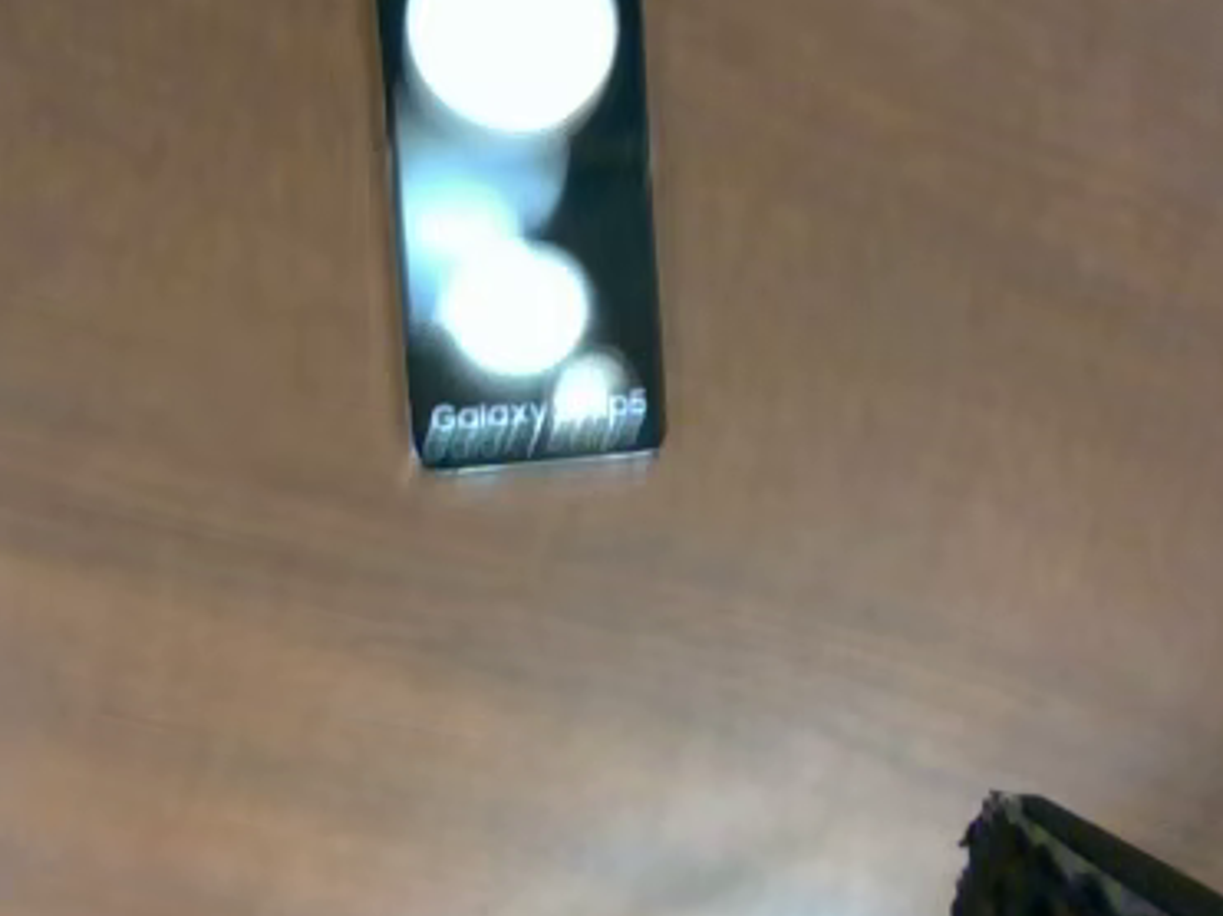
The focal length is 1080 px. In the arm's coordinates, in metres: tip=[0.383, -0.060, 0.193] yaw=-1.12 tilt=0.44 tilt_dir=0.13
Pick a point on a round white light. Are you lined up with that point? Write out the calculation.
Round white light: pixel (512, 14)
Spot straight below the gripper: (379, 557)
Gap right in the picture ≈ 0.035 m
Gap up in the picture ≈ 0.148 m
Picture right, in the arm's axes = (cos(yaw), sin(yaw)) = (cos(-1.12), sin(-1.12)) = (0.436, -0.900)
Picture up, in the arm's axes = (-sin(yaw), cos(yaw)) = (0.900, 0.436)
Move = gap right * picture right + gap up * picture up = 0.035 * (0.436, -0.900) + 0.148 * (0.900, 0.436) = (0.148, 0.033) m
New position = tip + move = (0.383, -0.060) + (0.148, 0.033) = (0.531, -0.027) m
Distance to move = sqrt(0.148^2 + 0.033^2) = 0.152 m
Lined up (within 0.02 m)? 0.152 >= 0.02, so no
